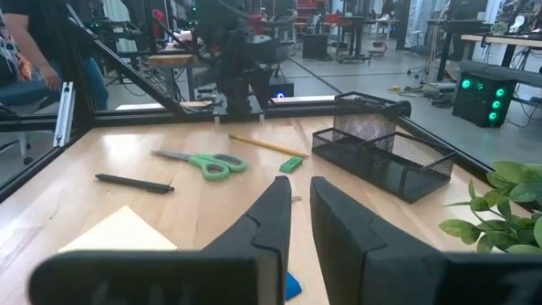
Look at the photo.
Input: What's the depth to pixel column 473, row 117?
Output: around 3109 millimeters
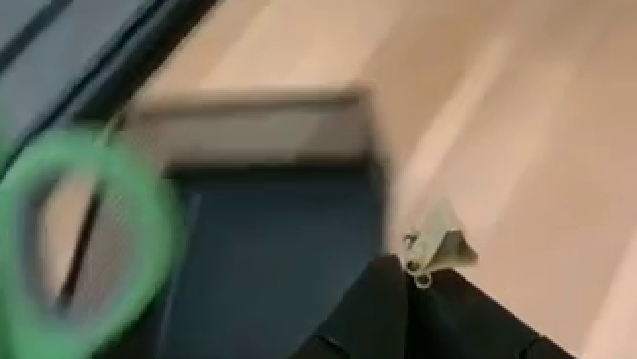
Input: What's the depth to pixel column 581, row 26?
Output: around 297 millimeters
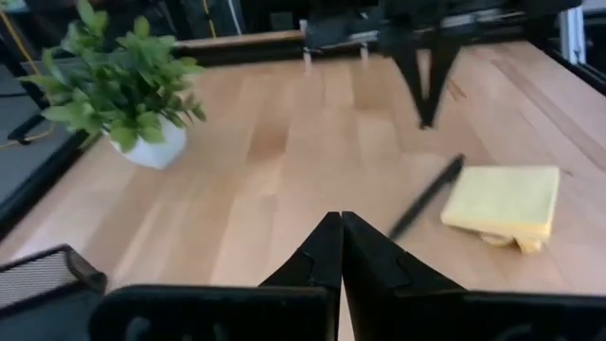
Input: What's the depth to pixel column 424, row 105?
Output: around 252 millimeters
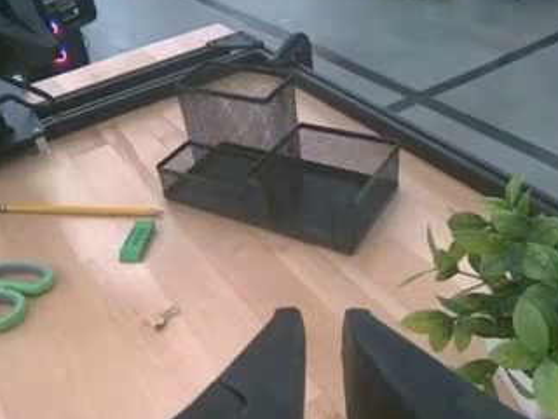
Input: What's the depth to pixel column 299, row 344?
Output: around 86 millimeters
